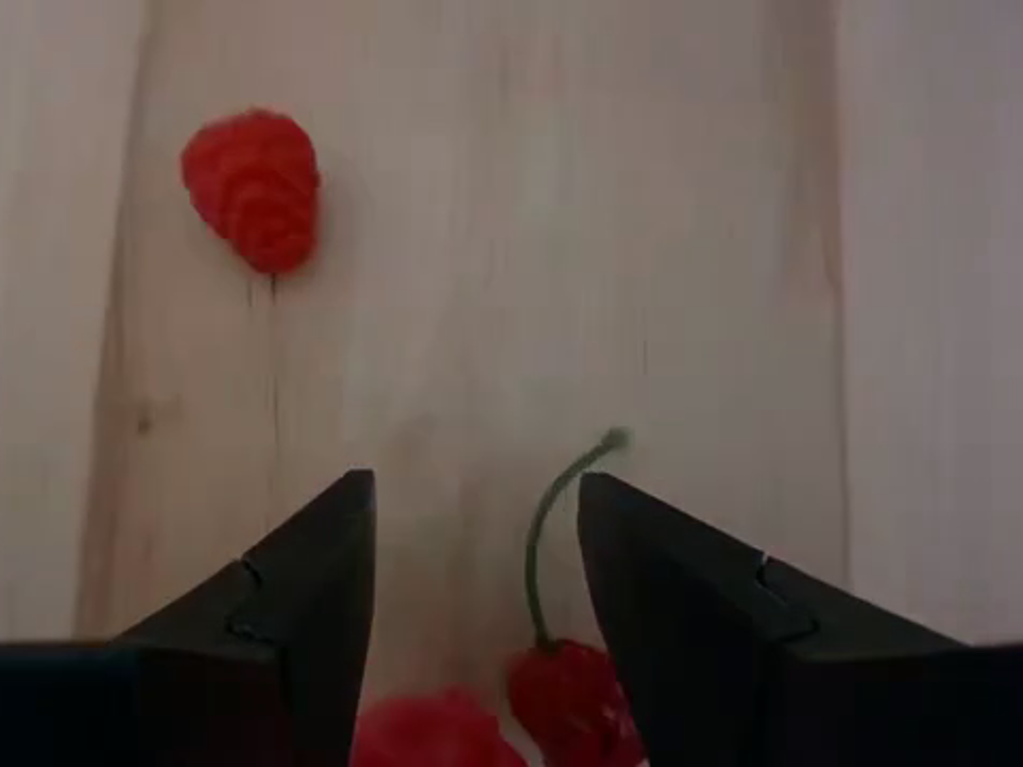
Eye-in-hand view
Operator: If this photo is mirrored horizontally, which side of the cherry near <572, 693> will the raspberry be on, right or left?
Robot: right
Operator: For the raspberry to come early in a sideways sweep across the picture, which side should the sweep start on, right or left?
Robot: left
